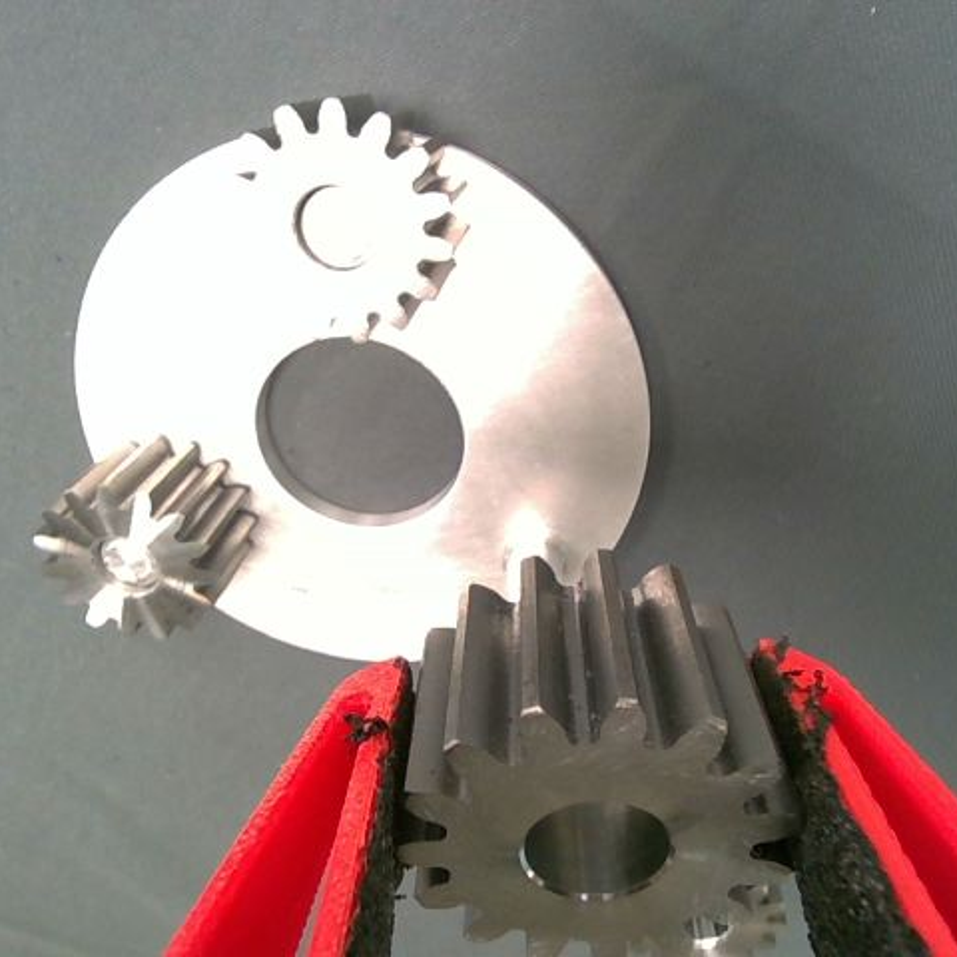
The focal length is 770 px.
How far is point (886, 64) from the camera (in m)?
0.148
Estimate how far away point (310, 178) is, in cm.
15.3
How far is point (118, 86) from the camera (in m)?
0.155
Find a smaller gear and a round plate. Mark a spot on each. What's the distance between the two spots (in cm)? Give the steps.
Smaller gear: pixel (365, 200), depth ≈ 15.5 cm
Round plate: pixel (192, 314), depth ≈ 16.9 cm
Offset in the image plane ≈ 4.6 cm
Depth offset = 16.9 - 15.5 = 1.4 cm
Total distance = √(offset in the image plane² + depth offset²) = √(4.6² + 1.4²) = 4.8 cm
